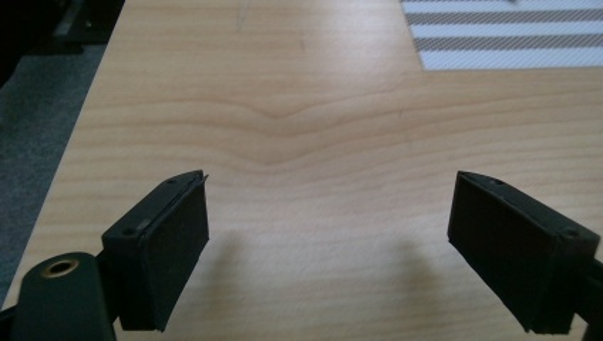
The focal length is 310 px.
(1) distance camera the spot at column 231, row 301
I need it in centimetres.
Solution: It's roughly 10.8 centimetres from the lens.
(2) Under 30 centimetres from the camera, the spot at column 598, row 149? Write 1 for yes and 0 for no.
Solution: 1
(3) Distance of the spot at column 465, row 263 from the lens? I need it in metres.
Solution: That's 0.115 metres.
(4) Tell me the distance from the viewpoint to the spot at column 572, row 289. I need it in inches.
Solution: 2.5 inches, roughly.
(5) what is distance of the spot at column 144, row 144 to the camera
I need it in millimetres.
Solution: The spot at column 144, row 144 sits about 140 millimetres away.
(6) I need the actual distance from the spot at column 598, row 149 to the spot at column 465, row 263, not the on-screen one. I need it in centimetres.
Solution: It comes to 8.7 centimetres.
